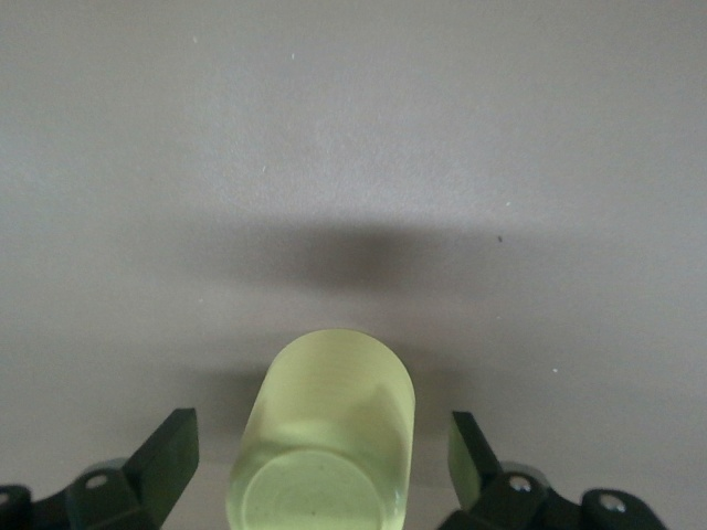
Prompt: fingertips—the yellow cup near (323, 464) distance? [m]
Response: It's 0.042 m.

